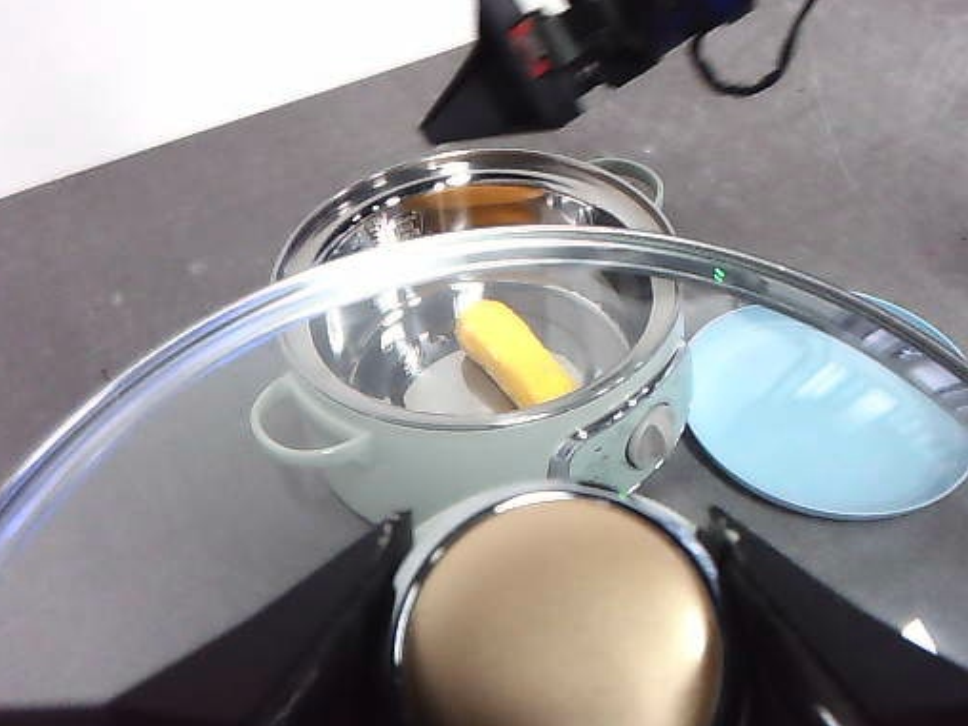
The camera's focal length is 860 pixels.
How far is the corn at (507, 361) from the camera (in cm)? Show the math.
Actual size ~ 3.7 cm
Endpoints: (492, 377), (534, 335)
Apparent size = sqrt((534 - 492)**2 + (377 - 335)**2) = 59 px
Distance = focal length * actual size / apparent size = 860 * 3.7 / 59 = 53.9 cm
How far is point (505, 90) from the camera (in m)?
0.445
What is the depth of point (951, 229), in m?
0.710
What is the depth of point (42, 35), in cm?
72.8
